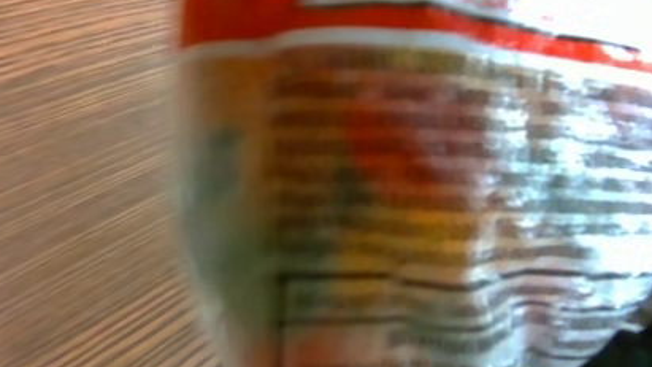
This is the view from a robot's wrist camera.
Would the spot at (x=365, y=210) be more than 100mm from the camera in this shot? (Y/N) N
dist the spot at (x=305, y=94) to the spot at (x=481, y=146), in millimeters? 23mm
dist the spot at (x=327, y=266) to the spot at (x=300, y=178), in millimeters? 11mm
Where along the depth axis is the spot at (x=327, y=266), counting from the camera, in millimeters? 62mm
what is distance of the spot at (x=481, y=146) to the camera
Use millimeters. 67mm
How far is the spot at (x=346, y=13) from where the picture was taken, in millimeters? 64mm
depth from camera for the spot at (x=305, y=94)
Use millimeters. 64mm
